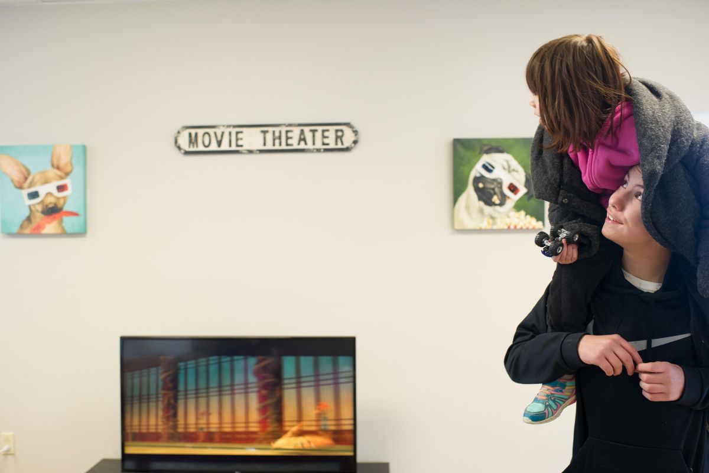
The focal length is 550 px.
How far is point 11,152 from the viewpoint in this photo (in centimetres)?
249

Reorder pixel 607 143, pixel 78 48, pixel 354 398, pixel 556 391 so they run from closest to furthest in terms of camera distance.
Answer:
pixel 607 143 → pixel 556 391 → pixel 354 398 → pixel 78 48

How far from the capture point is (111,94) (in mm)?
2490

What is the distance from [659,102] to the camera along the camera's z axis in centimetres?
83

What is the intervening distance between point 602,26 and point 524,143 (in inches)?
24.3

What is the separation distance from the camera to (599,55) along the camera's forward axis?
0.82m

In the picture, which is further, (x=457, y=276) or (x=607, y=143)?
(x=457, y=276)

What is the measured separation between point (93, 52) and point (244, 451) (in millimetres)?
1861

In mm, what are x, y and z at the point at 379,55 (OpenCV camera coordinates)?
(108, -796, 2422)

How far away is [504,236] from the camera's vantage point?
241cm

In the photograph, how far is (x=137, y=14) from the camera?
248cm

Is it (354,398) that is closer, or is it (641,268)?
(641,268)

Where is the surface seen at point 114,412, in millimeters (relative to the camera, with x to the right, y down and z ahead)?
(-1091, 798, 2502)

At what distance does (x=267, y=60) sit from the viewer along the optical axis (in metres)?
2.45

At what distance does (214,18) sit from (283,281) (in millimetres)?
1212

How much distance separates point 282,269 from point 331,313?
0.29 m

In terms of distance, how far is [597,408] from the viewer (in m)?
1.01

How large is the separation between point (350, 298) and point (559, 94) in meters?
1.72

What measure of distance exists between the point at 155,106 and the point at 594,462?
2.22m

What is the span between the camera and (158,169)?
2.48 meters

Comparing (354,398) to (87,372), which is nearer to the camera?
(354,398)

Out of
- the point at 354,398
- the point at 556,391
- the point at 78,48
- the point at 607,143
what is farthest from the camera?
the point at 78,48

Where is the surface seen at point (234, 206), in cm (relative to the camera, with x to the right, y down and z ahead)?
(-54, -14, 246)
